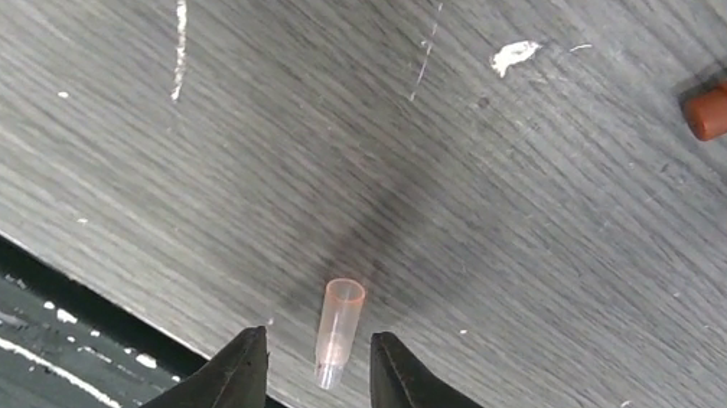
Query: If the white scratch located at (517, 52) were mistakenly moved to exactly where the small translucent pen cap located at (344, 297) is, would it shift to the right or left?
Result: left
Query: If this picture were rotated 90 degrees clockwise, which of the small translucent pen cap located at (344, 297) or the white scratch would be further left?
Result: the small translucent pen cap
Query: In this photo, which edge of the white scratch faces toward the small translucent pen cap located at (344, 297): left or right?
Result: left
